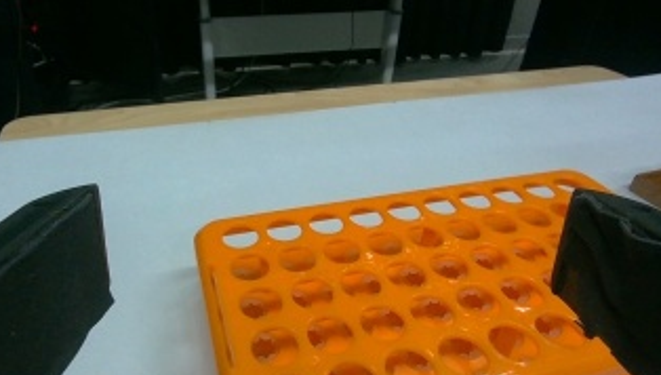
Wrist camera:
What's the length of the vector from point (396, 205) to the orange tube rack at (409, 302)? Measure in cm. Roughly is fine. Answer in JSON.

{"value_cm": 7}

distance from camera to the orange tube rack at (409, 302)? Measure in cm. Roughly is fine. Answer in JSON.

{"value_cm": 20}

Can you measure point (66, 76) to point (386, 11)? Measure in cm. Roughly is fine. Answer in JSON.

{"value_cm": 137}

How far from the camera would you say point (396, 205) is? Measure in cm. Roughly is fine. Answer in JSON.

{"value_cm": 26}

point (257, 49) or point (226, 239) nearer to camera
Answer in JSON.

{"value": "point (226, 239)"}

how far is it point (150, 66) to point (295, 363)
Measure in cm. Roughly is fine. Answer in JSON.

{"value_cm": 165}

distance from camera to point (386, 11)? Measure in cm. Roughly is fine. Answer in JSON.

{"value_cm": 188}

